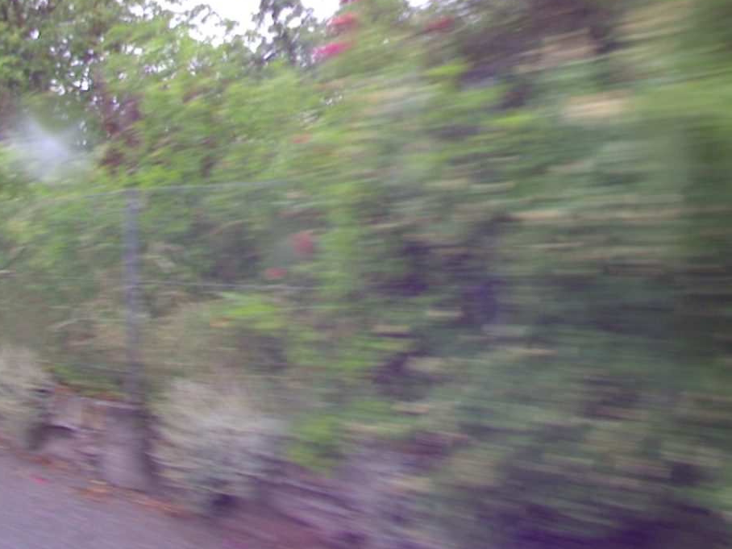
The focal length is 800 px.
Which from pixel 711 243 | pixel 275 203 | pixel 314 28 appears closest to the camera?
pixel 711 243

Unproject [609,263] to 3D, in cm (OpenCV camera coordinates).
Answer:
(69, -4, 228)

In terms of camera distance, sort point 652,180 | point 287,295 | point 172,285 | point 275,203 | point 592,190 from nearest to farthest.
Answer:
1. point 652,180
2. point 592,190
3. point 275,203
4. point 287,295
5. point 172,285

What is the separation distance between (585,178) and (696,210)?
45 centimetres

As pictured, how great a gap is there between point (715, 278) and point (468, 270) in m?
1.34

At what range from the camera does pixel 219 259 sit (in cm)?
580

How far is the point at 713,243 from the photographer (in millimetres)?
2280

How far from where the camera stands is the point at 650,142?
2.40 metres

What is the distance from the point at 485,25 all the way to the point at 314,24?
3.45 ft

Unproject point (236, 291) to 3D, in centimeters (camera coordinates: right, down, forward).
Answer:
(-83, 10, 526)

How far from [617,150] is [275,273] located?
3392 mm

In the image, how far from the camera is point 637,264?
2.27 meters

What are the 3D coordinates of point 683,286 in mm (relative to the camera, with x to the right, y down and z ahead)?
(936, 30, 2384)

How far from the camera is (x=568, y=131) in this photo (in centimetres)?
267

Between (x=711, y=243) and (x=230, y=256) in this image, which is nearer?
(x=711, y=243)

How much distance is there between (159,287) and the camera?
5.90 meters

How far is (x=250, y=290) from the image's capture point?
5284 mm

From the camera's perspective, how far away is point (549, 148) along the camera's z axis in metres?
2.88

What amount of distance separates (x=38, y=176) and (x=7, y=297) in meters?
1.15

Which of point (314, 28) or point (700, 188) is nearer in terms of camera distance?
point (700, 188)

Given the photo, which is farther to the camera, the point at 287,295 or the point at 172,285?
the point at 172,285

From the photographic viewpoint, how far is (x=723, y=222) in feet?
7.26

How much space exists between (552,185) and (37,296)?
17.8ft
